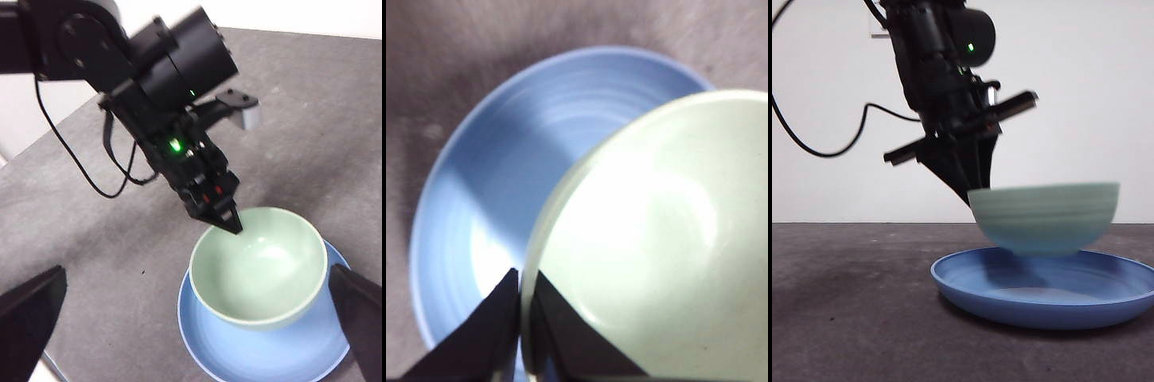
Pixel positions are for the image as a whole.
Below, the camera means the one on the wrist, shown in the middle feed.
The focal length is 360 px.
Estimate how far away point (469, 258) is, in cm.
18.4
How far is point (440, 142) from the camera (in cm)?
18.0
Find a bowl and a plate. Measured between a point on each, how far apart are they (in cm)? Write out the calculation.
Bowl: pixel (661, 239), depth ≈ 17.1 cm
Plate: pixel (478, 207), depth ≈ 18.2 cm
Offset across the image ≈ 8.9 cm
Depth offset = 18.2 - 17.1 = 1.1 cm
Total distance = √(offset across the image² + depth offset²) = √(8.9² + 1.1²) = 9.0 cm
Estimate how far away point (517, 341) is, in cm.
11.0
